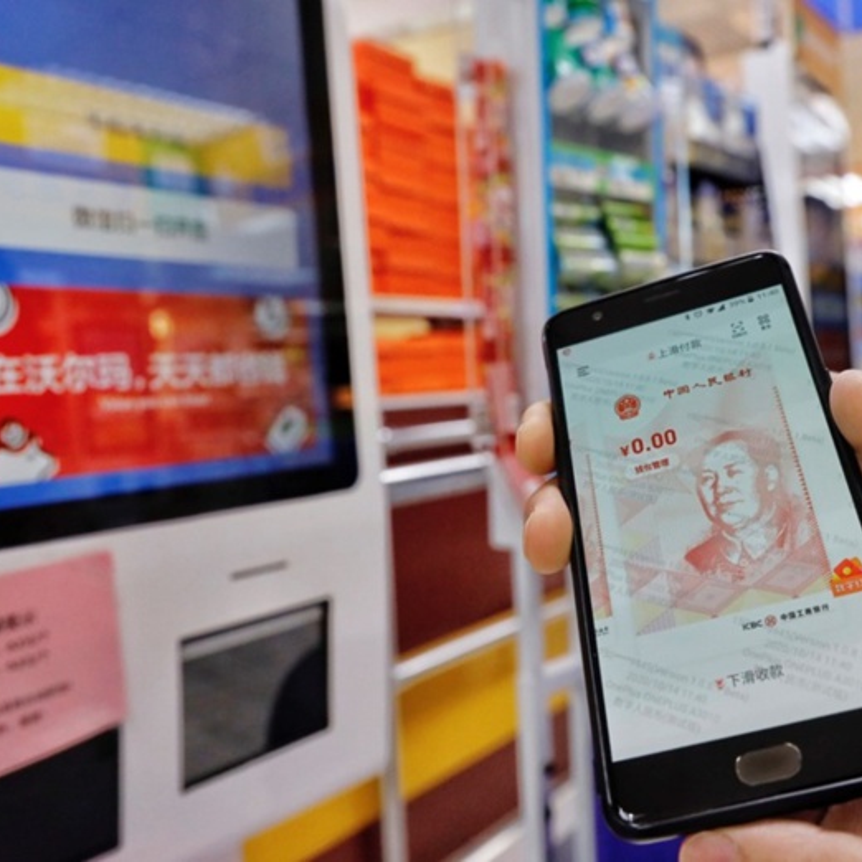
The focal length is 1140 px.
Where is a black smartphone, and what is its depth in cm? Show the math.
Pixel: (729, 560)
Edge pixels: (664, 283), (788, 808)
Size in pixels = sqrt((788 - 664)**2 + (808 - 283)**2) = 539 px
Real size ~ 15.0 cm
Distance = focal length * real size / size in pixels = 1140 * 15.0 / 539 = 31.7 cm
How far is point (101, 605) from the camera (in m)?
0.391
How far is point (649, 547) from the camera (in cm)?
32.6
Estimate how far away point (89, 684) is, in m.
0.387
